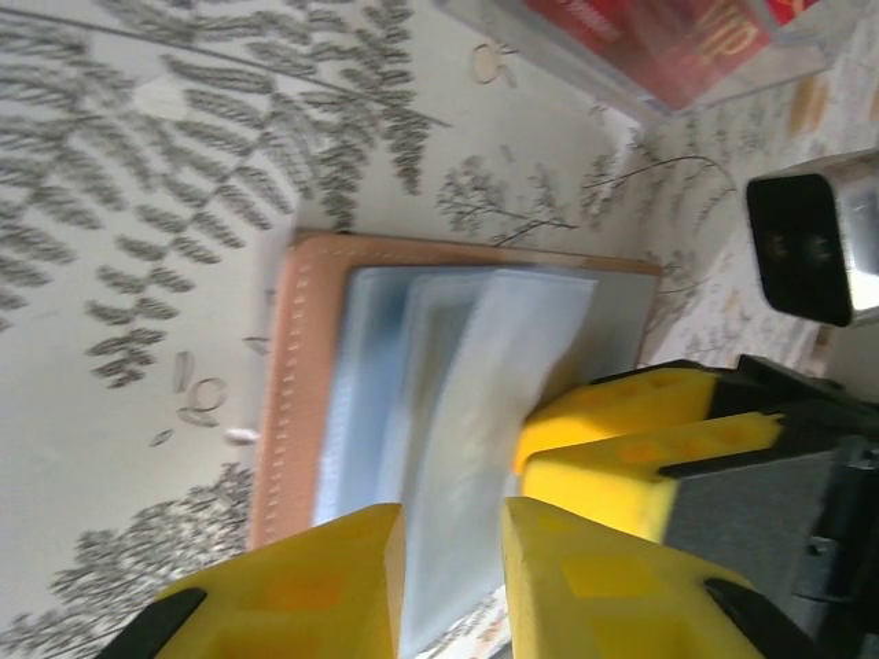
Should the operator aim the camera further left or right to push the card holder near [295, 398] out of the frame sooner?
Right
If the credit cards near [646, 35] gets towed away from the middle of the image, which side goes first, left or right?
Right
